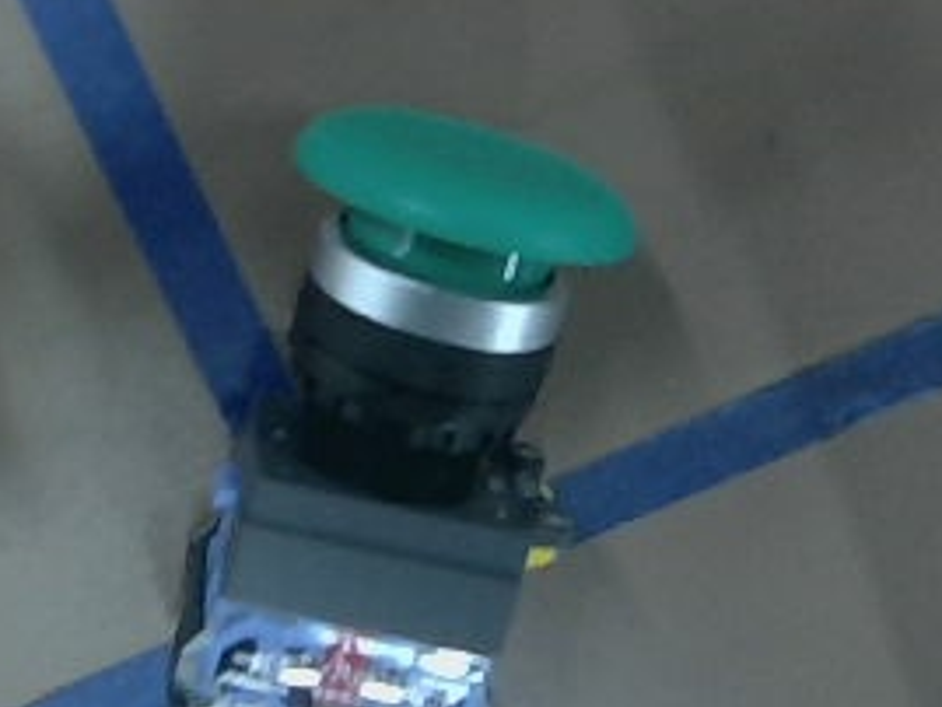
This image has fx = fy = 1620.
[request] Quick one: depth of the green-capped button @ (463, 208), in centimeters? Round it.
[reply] Roughly 17 centimeters from the viewpoint.
